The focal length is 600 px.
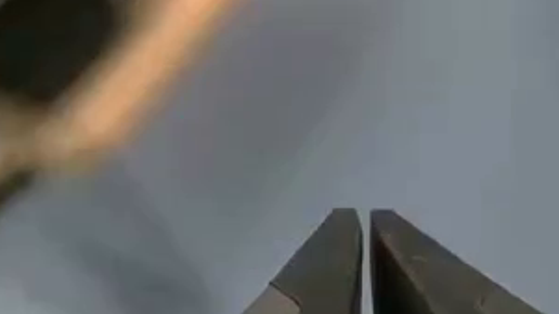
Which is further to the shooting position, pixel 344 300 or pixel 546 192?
pixel 546 192

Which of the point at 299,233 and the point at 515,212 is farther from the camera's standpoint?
the point at 299,233

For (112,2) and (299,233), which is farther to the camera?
(299,233)

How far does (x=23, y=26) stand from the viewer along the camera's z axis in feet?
0.744

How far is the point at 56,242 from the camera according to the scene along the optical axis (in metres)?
0.443

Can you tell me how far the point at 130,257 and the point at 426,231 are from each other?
19.8 cm

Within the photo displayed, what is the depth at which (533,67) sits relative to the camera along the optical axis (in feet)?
1.357

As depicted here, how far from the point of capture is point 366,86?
0.451 meters

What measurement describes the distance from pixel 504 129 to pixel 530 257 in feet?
0.312

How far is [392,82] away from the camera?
0.446 metres

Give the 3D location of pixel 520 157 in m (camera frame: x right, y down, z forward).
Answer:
(0.152, 0.000, 0.371)

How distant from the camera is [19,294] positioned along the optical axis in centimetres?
42.3

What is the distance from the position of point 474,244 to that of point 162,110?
11.02 inches

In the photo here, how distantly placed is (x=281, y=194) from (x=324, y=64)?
0.128 m

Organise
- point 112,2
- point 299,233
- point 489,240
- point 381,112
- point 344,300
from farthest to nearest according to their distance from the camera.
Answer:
point 381,112
point 299,233
point 489,240
point 112,2
point 344,300

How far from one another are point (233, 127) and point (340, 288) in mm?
398

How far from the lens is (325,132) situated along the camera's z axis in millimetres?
433

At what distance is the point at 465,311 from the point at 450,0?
0.460m

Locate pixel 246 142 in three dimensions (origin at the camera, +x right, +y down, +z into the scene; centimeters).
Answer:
(-2.4, -1.1, 45.2)

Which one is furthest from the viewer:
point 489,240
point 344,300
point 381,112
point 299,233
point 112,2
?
point 381,112

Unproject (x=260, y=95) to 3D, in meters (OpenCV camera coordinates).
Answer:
(-0.014, -0.049, 0.481)

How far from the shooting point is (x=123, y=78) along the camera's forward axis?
0.278m

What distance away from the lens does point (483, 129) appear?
1.289 feet
